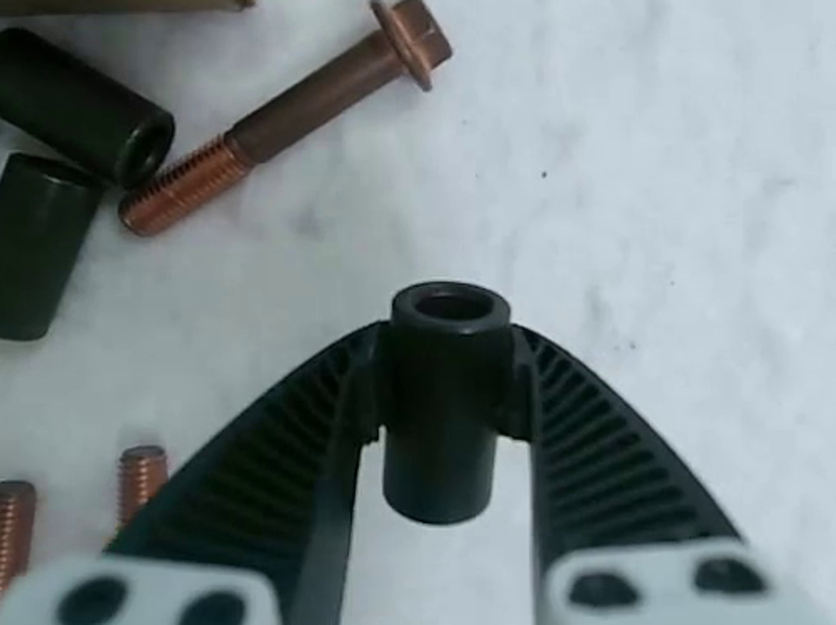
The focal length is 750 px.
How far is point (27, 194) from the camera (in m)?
0.142
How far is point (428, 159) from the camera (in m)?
0.158
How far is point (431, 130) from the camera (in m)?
0.158
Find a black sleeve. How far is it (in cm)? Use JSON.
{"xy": [446, 419], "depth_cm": 12.1}
